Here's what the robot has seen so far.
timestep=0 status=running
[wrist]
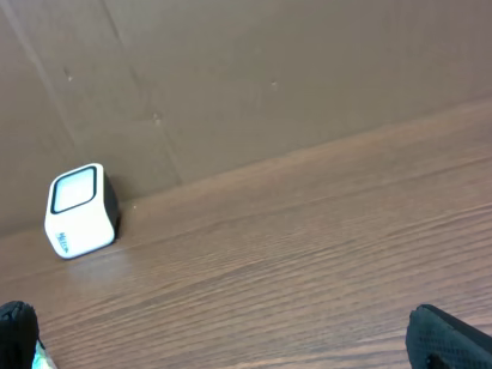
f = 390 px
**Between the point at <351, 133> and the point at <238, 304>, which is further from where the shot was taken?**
the point at <351, 133>

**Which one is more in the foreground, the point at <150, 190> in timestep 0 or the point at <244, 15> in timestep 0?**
the point at <244, 15> in timestep 0

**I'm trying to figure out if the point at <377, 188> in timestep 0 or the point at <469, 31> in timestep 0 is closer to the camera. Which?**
the point at <377, 188> in timestep 0

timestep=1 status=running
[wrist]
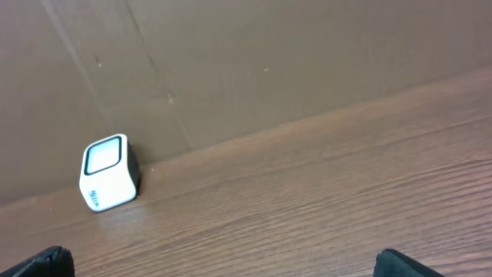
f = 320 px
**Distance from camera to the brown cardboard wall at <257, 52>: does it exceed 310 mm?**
yes

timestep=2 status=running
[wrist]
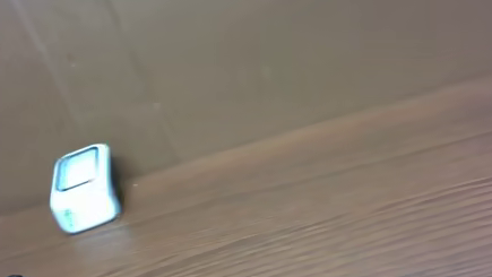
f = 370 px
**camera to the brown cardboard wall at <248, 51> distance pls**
roughly 575 mm

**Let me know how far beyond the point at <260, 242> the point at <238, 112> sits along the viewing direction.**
roughly 227 mm

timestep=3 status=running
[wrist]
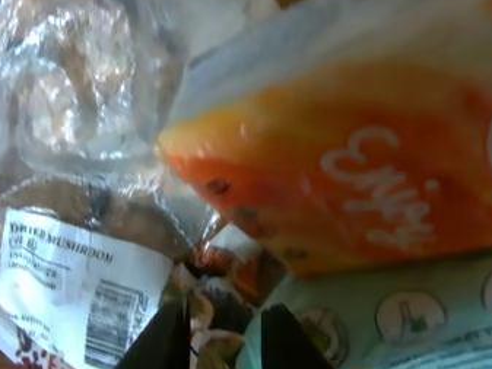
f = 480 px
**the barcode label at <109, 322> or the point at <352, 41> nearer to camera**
the point at <352, 41>

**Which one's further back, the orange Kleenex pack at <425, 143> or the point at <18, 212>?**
the point at <18, 212>

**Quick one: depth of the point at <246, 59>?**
roughly 75 mm

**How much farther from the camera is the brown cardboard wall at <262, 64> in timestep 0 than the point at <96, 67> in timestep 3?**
461 mm

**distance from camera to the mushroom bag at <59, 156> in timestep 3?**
roughly 123 mm

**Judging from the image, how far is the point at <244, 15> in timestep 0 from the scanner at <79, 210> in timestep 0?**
roughly 357 mm

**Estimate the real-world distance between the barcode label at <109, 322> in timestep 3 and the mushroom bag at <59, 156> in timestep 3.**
roughly 45 mm

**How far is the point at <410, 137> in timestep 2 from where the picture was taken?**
roughly 487 mm

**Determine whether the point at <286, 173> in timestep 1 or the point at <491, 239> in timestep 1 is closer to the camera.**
the point at <491, 239> in timestep 1

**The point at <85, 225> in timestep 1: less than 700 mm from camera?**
yes

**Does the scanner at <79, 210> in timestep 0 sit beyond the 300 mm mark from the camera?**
yes

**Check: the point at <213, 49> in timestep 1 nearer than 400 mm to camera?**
no

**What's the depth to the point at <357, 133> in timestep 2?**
roughly 537 mm

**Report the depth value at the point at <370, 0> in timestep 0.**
roughly 531 mm

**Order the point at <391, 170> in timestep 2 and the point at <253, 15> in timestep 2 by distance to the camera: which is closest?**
the point at <391, 170> in timestep 2

